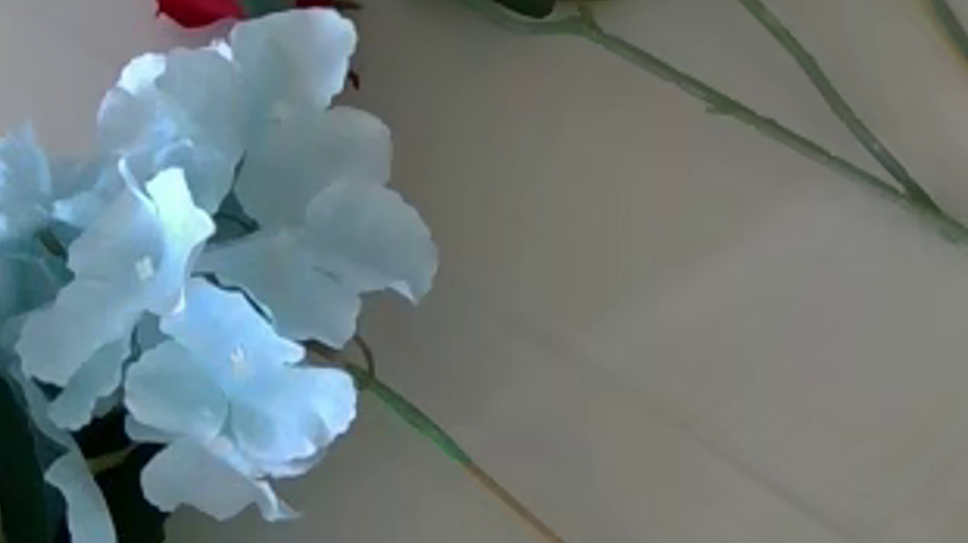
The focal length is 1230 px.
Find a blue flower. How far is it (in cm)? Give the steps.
Position in the image: (226, 407)
Opposite edges: (141, 358), (300, 474)
Apparent size = sqrt((300 - 141)**2 + (474 - 358)**2) = 197 px
True size ~ 4.9 cm
Distance from the camera = focal length * true size / apparent size = 1230 * 4.9 / 197 = 30.6 cm
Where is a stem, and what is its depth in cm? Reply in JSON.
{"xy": [529, 516], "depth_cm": 38.3}
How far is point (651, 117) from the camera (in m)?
0.465
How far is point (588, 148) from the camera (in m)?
0.451
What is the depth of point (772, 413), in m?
0.424
